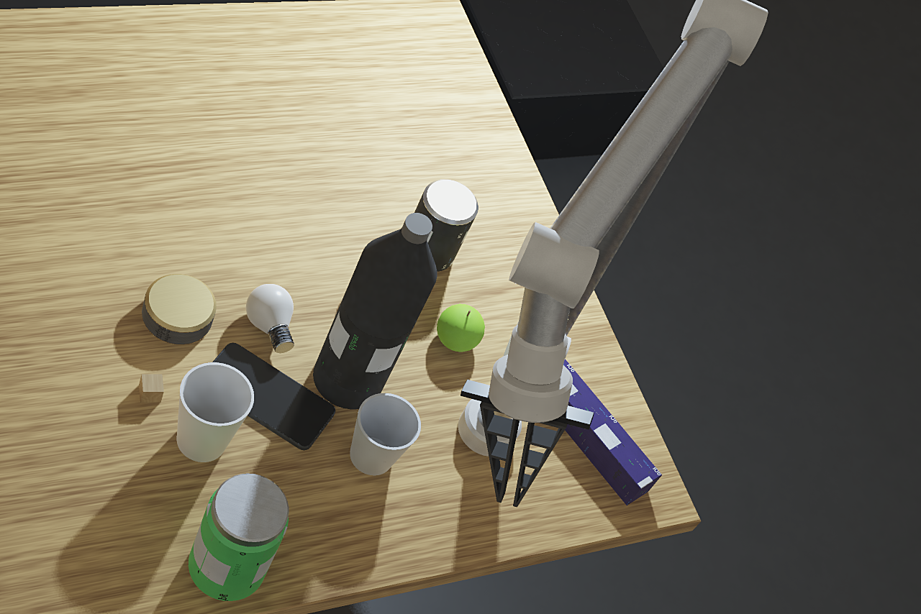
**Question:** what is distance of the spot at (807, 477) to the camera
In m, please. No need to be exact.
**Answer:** about 3.2 metres

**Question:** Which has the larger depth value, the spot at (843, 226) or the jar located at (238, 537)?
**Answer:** the spot at (843, 226)

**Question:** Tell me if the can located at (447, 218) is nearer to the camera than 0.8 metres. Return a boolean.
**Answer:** false

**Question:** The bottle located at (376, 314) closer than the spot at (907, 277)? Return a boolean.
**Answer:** true

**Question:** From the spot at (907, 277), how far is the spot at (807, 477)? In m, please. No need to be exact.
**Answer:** about 0.7 metres

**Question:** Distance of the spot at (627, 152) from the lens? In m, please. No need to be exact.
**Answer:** about 1.3 metres

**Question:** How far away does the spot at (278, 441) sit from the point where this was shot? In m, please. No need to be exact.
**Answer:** about 1.8 metres

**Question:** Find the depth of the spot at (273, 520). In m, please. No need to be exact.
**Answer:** about 1.5 metres

